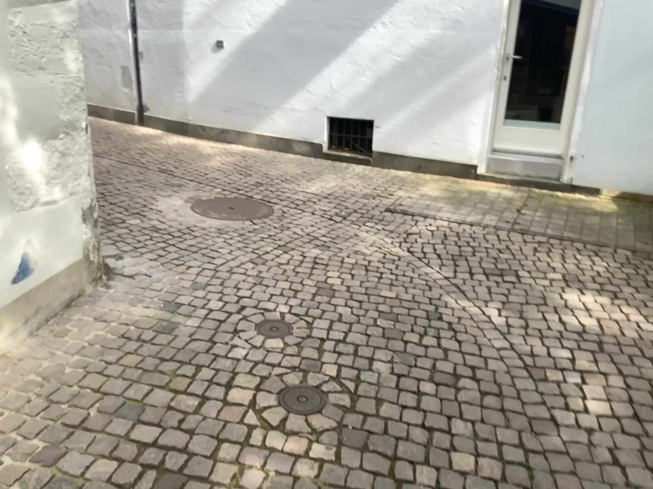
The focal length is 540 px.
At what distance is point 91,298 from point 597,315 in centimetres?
291

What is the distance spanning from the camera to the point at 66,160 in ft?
8.90

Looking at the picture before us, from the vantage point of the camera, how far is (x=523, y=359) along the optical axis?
107 inches

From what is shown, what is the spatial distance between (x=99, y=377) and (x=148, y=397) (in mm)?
272

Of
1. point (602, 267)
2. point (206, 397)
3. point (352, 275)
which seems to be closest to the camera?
point (206, 397)

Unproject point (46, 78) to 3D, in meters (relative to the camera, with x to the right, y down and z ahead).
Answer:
(-1.27, -0.76, 2.49)

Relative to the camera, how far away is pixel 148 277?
3305mm

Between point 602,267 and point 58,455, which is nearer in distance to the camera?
point 58,455

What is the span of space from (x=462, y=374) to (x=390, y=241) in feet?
6.09

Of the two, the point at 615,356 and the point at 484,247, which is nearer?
the point at 615,356

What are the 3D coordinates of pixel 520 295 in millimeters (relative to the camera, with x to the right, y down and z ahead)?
(1269, 323, 3443)

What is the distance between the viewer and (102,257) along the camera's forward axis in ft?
11.4

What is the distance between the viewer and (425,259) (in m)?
3.98

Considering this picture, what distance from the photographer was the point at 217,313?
2945 millimetres

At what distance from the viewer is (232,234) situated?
4.20 metres

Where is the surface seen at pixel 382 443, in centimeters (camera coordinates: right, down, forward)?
(23, 75, 205)

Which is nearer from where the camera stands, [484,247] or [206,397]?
[206,397]

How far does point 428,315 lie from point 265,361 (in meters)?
1.08

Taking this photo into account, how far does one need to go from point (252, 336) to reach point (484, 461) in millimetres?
1252

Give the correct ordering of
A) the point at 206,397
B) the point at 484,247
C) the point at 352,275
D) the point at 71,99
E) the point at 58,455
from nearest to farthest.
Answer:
the point at 58,455 < the point at 206,397 < the point at 71,99 < the point at 352,275 < the point at 484,247

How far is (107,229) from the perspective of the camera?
4.02m

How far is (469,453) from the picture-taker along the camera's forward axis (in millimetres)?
2043

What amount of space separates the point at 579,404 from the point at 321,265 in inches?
73.5
